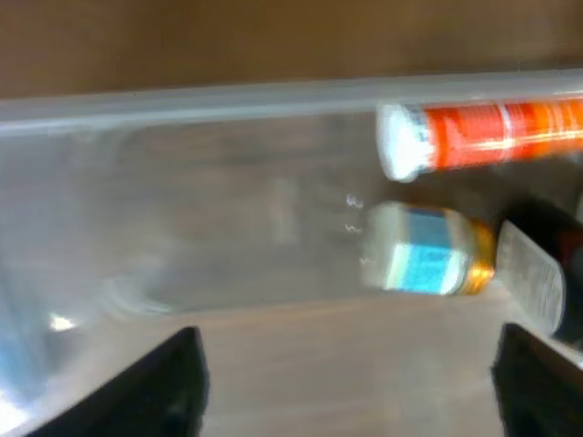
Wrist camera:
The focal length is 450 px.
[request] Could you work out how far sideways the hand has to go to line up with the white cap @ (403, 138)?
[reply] 20 millimetres right or so.
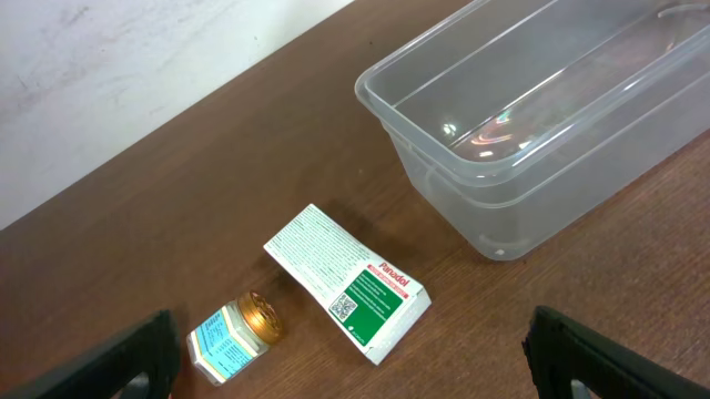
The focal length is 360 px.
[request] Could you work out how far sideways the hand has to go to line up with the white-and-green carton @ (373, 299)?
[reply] 10 millimetres right or so.
